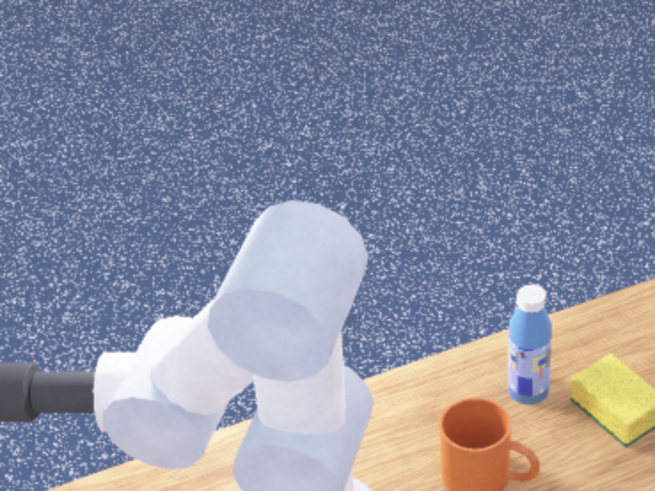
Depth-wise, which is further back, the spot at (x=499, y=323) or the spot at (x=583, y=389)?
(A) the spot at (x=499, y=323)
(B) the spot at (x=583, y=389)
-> A
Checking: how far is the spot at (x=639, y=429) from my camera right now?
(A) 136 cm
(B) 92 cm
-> A
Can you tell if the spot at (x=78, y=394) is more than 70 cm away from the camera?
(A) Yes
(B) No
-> A
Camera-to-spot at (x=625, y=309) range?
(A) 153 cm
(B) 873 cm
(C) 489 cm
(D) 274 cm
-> A
